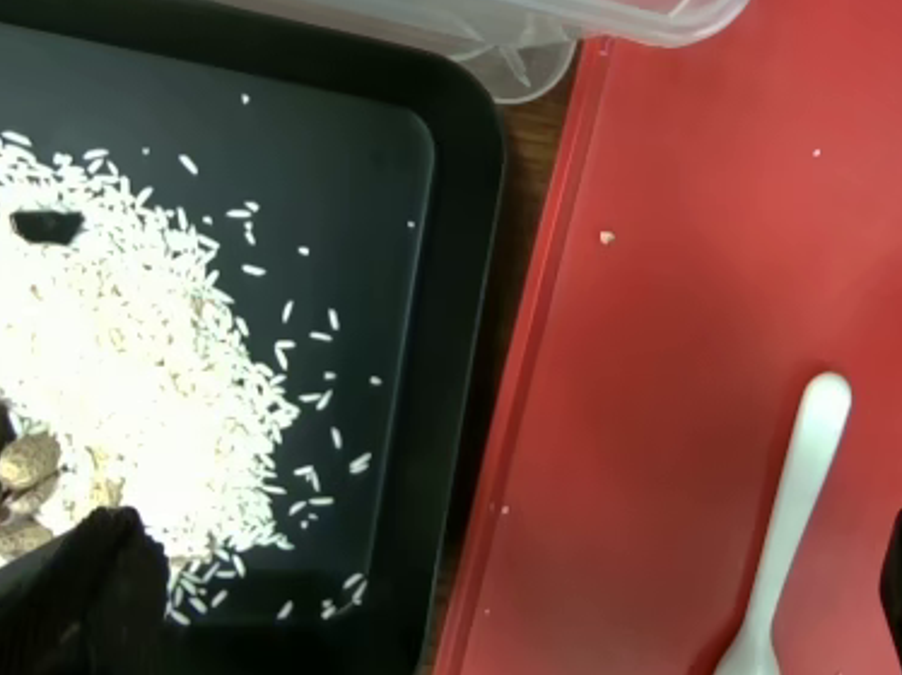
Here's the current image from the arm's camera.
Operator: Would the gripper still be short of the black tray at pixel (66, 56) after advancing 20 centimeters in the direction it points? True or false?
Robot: false
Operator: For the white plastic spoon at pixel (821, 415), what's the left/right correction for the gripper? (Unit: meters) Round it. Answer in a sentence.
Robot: Compared with the fingertips, the white plastic spoon at pixel (821, 415) sits off to the side by 0.11 meters right.
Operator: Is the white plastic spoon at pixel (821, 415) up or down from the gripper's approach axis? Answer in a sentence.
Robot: In the end effector's frame, the vertical direction toward the white plastic spoon at pixel (821, 415) is down.
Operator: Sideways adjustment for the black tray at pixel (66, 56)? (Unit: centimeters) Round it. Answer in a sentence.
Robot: The lateral move that lines the hand up with the black tray at pixel (66, 56) is 12 centimeters left.
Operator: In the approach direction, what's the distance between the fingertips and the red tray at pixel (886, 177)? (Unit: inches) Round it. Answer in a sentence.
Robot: Depth-wise, along the approach, the red tray at pixel (886, 177) lies in front of the fingers by 8 inches.
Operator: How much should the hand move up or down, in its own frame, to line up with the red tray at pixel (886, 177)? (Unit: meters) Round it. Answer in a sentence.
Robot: The up/down move of the end effector in its own frame that lines it up with the red tray at pixel (886, 177) is 0.03 meters down.
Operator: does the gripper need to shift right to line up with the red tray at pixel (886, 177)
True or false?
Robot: true
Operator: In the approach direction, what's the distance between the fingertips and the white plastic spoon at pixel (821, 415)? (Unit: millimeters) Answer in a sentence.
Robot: The gripper's remaining advance to be level with the white plastic spoon at pixel (821, 415) is 172 millimeters.
